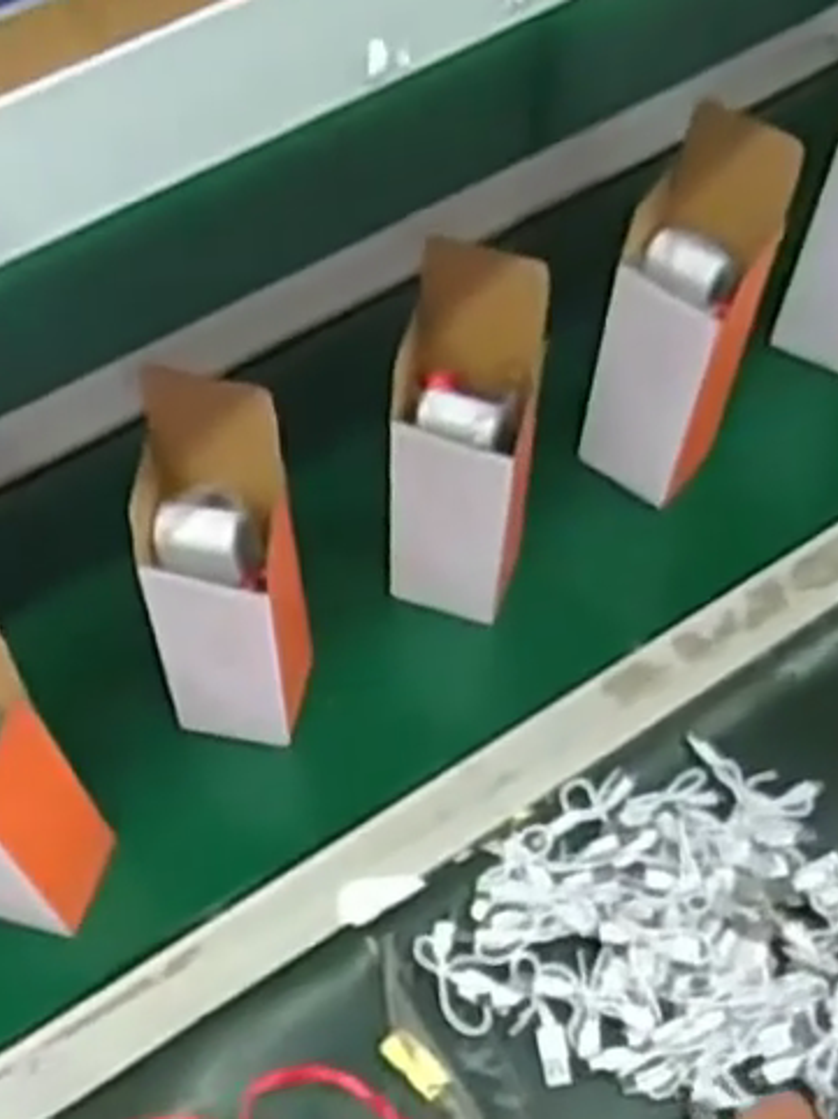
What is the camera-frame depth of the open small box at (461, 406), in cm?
72.7
